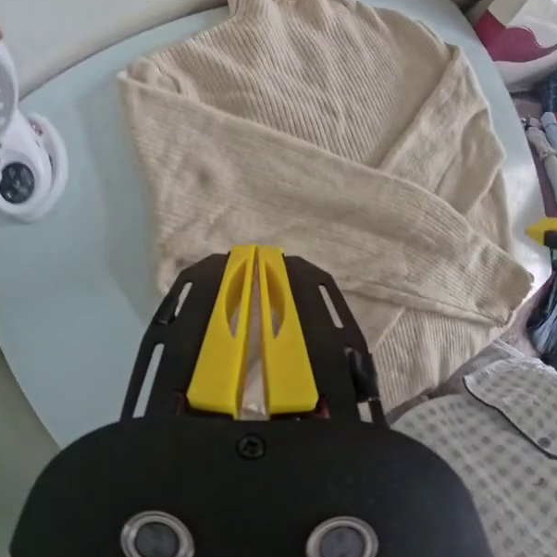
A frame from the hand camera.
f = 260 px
<question>Is pixel 454,259 more in the foreground than pixel 68,243? Yes or no?</question>
<answer>no</answer>
<question>Pixel 329,395: more than 0.1 metres from the lens or not? Yes or no?</question>
<answer>no</answer>
<question>At what distance from the camera does pixel 80,164 appear? Answer in m.</question>
<answer>0.209</answer>
<question>Depth of pixel 168,30 from the viewer? Answer in m.</question>
<answer>0.196</answer>
